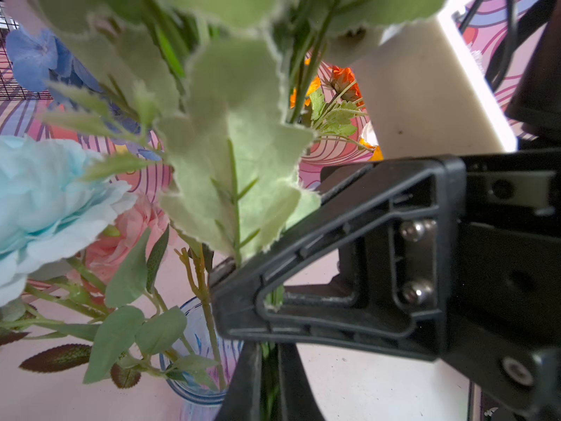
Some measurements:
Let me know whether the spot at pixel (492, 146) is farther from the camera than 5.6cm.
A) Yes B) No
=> A
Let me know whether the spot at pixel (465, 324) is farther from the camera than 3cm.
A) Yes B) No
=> A
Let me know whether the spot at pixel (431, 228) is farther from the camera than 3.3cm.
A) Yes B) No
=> A
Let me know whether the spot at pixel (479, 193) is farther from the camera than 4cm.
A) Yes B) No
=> A
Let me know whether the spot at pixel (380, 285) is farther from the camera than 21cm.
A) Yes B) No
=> B
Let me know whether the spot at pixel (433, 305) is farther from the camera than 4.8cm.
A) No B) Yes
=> B
